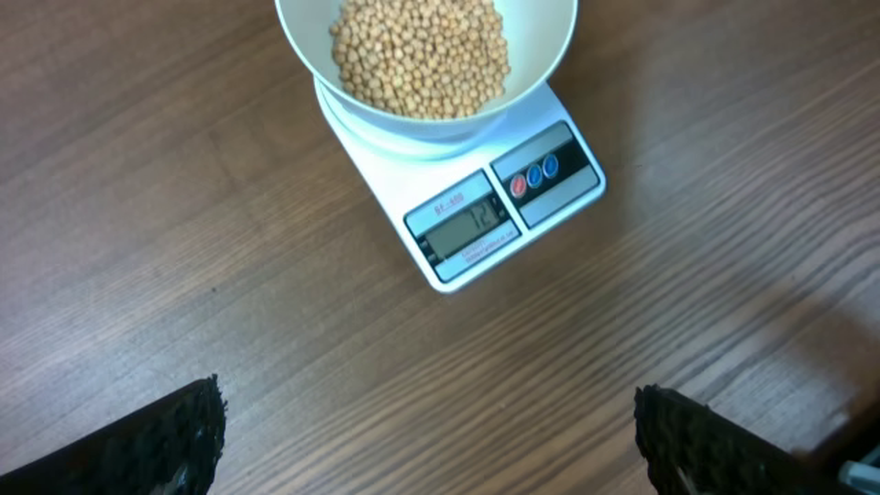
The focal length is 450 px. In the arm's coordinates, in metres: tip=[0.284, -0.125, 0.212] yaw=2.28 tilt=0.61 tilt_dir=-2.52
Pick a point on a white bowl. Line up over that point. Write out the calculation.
White bowl: at (539, 19)
Spot straight below the gripper: (418, 343)
Offset right in the picture: about 0.071 m
Offset up in the picture: about 0.204 m
Picture right, in the arm's axes = (cos(yaw), sin(yaw)) = (cos(2.28), sin(2.28)) = (-0.651, 0.759)
Picture up, in the arm's axes = (-sin(yaw), cos(yaw)) = (-0.759, -0.651)
Move = offset right * picture right + offset up * picture up = 0.071 * (-0.651, 0.759) + 0.204 * (-0.759, -0.651) = (-0.201, -0.079) m
Target = tip + move = (0.284, -0.125) + (-0.201, -0.079) = (0.083, -0.204) m
Distance to move = sqrt((-0.201)^2 + (-0.079)^2) = 0.216 m
Already lined up (within 0.02 m)? 0.216 >= 0.02, so no
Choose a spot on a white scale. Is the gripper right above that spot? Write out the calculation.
White scale: at (475, 194)
Spot straight below the gripper: (418, 343)
Offset right in the picture: about 0.038 m
Offset up in the picture: about 0.104 m
Picture right, in the arm's axes = (cos(yaw), sin(yaw)) = (cos(2.28), sin(2.28)) = (-0.651, 0.759)
Picture up, in the arm's axes = (-sin(yaw), cos(yaw)) = (-0.759, -0.651)
Move = offset right * picture right + offset up * picture up = 0.038 * (-0.651, 0.759) + 0.104 * (-0.759, -0.651) = (-0.104, -0.039) m
Target = tip + move = (0.284, -0.125) + (-0.104, -0.039) = (0.180, -0.164) m
Distance to move = sqrt((-0.104)^2 + (-0.039)^2) = 0.111 m
Lined up (within 0.02 m)? 0.111 >= 0.02, so no
